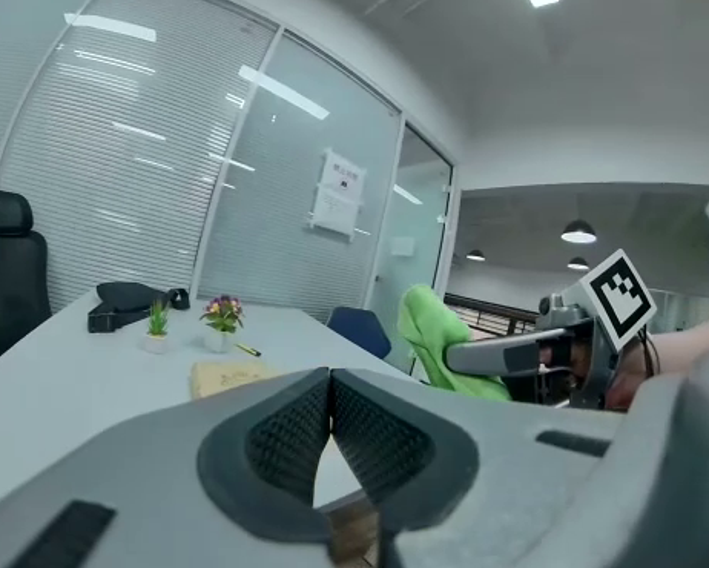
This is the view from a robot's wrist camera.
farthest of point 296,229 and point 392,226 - Point 392,226.
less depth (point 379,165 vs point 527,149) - Point 379,165.
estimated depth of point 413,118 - 1.67 m.
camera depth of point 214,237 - 0.95 m.
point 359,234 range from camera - 1.52 m.
